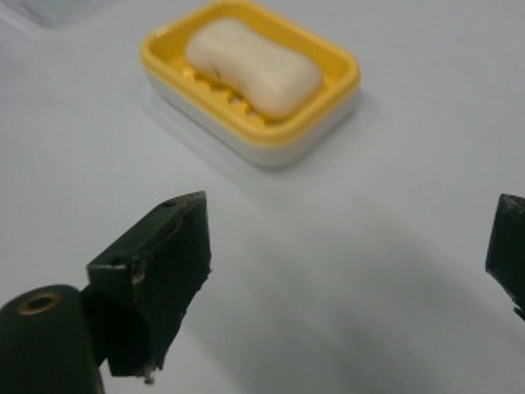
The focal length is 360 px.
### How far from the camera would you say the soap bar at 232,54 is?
Maybe 21.8 cm.

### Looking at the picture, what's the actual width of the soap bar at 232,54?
My estimate is 3.9 cm.

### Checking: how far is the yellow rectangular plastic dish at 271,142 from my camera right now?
That's 19.3 cm.

